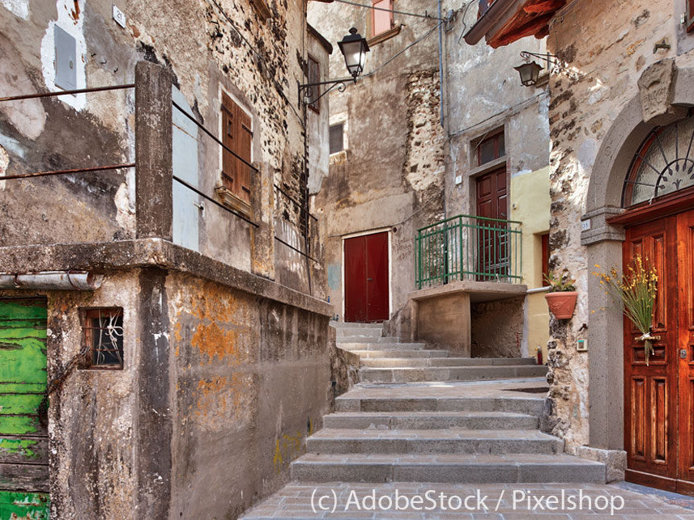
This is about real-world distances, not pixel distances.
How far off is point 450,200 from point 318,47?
13.2ft

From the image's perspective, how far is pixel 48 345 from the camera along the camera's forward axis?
9.84 ft

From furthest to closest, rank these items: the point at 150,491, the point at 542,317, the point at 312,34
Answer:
1. the point at 312,34
2. the point at 542,317
3. the point at 150,491

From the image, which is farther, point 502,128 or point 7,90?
point 502,128

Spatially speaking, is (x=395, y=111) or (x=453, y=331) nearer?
(x=453, y=331)

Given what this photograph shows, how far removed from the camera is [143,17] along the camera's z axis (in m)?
5.99

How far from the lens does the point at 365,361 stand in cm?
780

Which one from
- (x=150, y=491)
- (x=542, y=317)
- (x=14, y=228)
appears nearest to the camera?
(x=150, y=491)

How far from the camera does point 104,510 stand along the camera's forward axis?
2793mm

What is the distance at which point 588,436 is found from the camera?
4.83 metres

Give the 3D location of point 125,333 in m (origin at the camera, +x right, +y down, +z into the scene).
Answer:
(-1.11, 0.37, 2.88)

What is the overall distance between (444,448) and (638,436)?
5.09ft

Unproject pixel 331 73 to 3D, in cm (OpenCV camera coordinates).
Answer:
(-36, -432, 1339)

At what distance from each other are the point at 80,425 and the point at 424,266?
8743 millimetres

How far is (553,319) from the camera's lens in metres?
5.31

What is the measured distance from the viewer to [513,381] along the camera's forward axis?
7.59 meters

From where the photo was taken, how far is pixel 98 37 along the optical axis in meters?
5.32

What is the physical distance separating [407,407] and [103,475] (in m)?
3.56

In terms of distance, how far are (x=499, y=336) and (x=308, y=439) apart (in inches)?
221

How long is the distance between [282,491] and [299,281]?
3.67 meters

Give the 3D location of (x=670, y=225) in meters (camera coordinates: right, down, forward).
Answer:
(2.48, -0.27, 4.39)

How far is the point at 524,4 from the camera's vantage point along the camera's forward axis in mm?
5232

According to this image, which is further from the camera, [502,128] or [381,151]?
[381,151]
